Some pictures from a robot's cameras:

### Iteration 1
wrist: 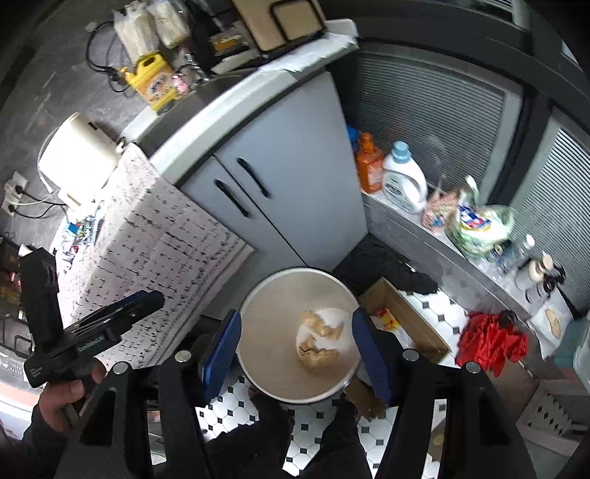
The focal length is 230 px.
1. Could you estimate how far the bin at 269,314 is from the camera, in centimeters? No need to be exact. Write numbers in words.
Forty-eight centimetres
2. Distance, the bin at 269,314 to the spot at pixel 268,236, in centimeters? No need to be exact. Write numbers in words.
Twenty-two centimetres

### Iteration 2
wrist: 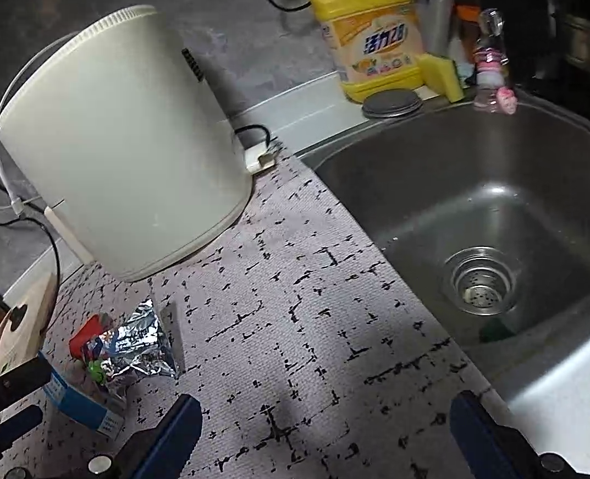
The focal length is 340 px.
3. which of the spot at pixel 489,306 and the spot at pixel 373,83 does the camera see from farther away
The spot at pixel 373,83
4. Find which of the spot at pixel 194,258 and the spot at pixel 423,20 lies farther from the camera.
The spot at pixel 423,20
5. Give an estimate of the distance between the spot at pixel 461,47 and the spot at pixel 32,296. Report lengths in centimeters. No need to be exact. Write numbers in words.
Eighty-five centimetres
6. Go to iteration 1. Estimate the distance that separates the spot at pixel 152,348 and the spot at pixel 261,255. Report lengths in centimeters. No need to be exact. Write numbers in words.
Forty-one centimetres
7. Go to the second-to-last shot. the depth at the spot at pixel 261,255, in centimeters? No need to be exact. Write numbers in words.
Sixty-four centimetres
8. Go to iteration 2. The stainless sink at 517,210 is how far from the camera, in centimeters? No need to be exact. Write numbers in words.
Forty-one centimetres
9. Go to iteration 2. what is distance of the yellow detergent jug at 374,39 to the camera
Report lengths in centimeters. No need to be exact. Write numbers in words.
Forty-one centimetres
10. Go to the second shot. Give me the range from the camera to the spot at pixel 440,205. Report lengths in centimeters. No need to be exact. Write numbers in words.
Forty-six centimetres
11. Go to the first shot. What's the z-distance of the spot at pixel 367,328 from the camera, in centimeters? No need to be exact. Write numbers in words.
Nine centimetres
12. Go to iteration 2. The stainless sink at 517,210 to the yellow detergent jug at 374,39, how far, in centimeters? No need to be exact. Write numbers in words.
Thirty-two centimetres
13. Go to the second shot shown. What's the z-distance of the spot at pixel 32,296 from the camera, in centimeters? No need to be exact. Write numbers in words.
Forty-seven centimetres
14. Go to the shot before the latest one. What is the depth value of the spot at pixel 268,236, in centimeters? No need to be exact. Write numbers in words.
Sixty-one centimetres
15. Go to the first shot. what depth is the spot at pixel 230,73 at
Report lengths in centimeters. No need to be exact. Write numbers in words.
Fifty centimetres
